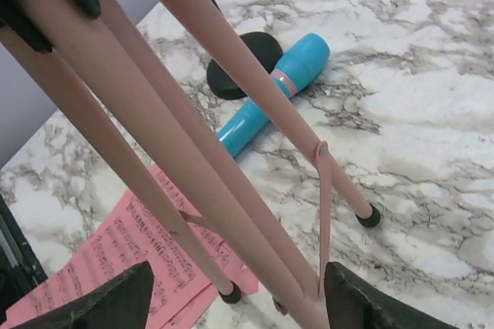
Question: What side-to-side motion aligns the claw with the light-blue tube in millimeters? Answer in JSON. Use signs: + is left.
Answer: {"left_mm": -62}

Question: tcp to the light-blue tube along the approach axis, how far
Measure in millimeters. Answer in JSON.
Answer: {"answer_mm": 332}

